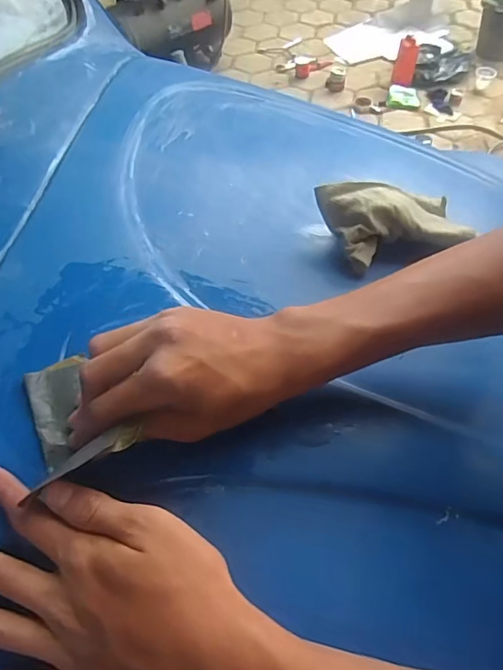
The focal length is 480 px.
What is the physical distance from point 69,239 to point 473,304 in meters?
0.314

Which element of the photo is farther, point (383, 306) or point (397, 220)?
point (397, 220)

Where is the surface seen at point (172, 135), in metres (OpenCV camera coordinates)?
(-0.088, -0.220, 0.527)

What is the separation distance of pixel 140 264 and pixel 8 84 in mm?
309

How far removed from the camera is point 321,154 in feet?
1.820

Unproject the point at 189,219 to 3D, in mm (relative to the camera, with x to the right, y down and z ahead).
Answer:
(-57, -106, 439)

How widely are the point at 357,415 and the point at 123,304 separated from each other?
0.632 ft

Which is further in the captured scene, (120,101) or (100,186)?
(120,101)

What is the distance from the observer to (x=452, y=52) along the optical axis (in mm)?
2200

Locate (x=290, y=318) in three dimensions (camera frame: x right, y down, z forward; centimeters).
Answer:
(2.5, -1.1, 30.6)

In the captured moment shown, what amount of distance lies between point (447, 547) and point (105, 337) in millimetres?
258

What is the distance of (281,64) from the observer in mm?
2342

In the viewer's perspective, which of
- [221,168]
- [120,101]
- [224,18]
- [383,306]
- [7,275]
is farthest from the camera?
[224,18]

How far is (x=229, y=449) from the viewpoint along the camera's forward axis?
31.2 centimetres

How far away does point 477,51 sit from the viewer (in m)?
2.231

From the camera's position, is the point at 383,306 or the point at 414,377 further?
the point at 414,377

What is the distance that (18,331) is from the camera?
33.8 cm

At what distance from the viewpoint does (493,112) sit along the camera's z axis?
204.8 centimetres

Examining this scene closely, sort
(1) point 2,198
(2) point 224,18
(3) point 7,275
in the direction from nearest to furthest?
(3) point 7,275, (1) point 2,198, (2) point 224,18

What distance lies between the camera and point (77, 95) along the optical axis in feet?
1.821

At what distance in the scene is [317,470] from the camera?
1.019ft

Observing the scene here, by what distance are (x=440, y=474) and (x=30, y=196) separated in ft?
1.328

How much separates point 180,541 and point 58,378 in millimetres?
144
